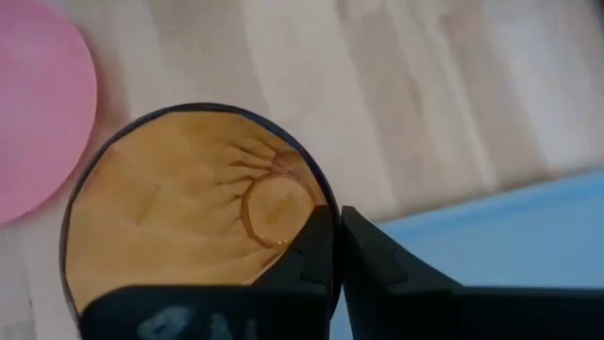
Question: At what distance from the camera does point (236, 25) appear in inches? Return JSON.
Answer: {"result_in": 12.5}

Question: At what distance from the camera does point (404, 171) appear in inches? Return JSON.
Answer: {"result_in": 11.3}

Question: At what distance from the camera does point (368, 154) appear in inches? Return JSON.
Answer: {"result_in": 11.5}

